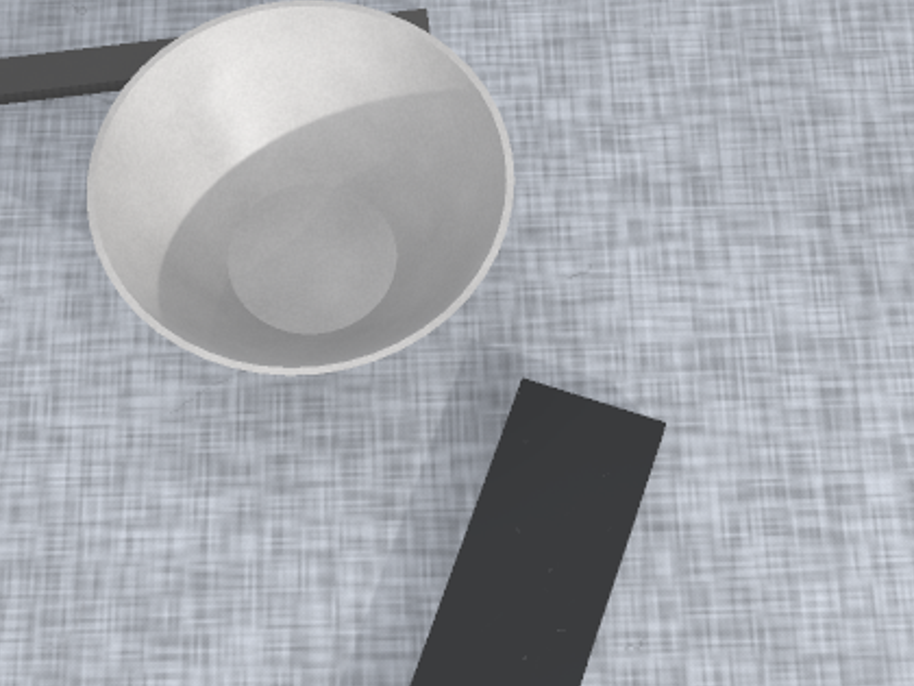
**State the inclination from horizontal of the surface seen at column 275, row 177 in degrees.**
51 deg.

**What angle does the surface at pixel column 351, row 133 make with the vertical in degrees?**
37 deg.

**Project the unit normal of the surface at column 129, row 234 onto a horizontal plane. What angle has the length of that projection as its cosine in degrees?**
33 deg.

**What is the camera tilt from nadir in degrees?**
25 deg.

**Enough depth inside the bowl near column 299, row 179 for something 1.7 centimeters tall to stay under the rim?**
Yes.

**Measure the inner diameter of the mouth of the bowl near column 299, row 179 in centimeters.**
8.5 centimeters.

